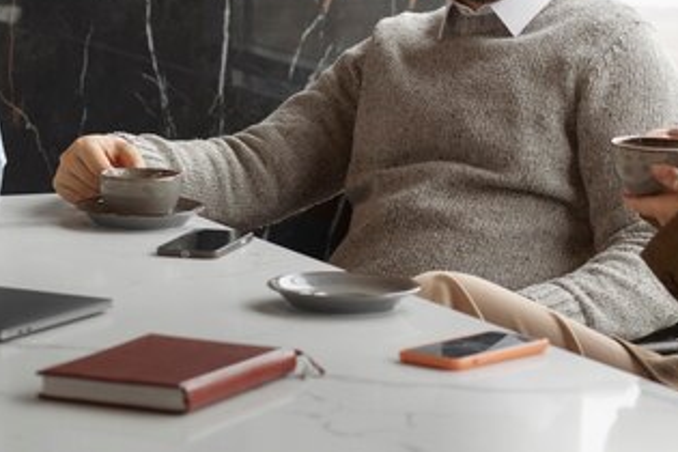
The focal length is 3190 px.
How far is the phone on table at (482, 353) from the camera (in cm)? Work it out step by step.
Opposite edges: (408, 365), (535, 338)
Real size across the line of sight ≈ 12.8 cm
Size in the image = √((535 - 408)² + (365 - 338)²) = 130 px
Depth = focal length · real size / size in the image = 3190 · 12.8 / 130 = 314.1 cm
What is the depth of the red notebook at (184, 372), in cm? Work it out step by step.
Opposite edges: (40, 393), (299, 353)
Real size across the line of sight ≈ 23.8 cm
Size in the image = √((299 - 40)² + (393 - 353)²) = 262 px
Depth = focal length · real size / size in the image = 3190 · 23.8 / 262 = 289.8 cm
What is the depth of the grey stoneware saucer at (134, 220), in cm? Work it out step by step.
Opposite edges: (82, 212), (201, 209)
Real size across the line of sight ≈ 15.7 cm
Size in the image = √((201 - 82)² + (212 - 209)²) = 119 px
Depth = focal length · real size / size in the image = 3190 · 15.7 / 119 = 420.9 cm
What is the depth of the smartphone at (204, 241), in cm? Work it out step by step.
Opposite edges: (163, 243), (249, 243)
Real size across the line of sight ≈ 10.7 cm
Size in the image = 249 - 163 = 86 px
Depth = focal length · real size / size in the image = 3190 · 10.7 / 86 = 396.9 cm
